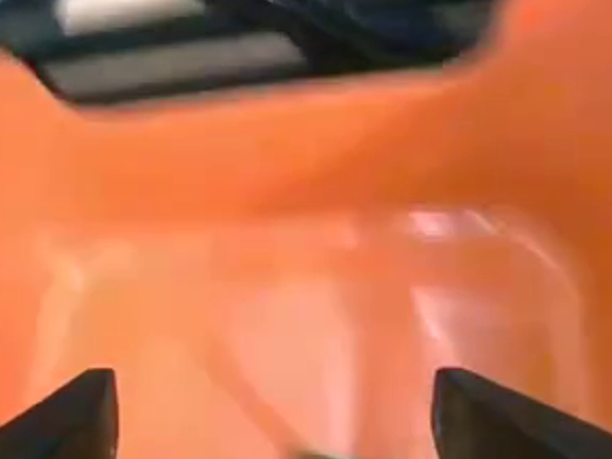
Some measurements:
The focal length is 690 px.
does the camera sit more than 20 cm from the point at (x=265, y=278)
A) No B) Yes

B) Yes

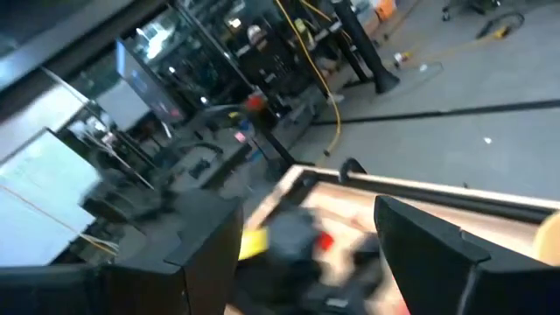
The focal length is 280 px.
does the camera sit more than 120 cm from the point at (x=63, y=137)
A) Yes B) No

A) Yes

